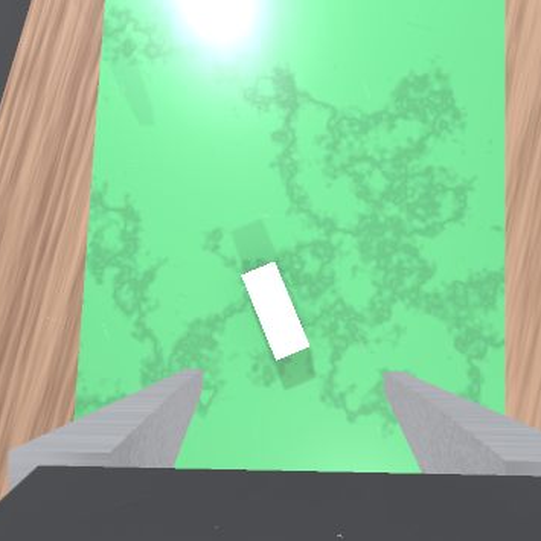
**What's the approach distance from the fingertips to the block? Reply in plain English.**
The block is 65 mm ahead.

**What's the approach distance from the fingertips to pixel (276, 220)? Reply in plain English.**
Pixel (276, 220) is 87 mm ahead.

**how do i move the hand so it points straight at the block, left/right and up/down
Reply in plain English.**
Translate 9 mm left and 14 mm up.

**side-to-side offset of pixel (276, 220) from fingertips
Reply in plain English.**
8 mm left to line up with pixel (276, 220).

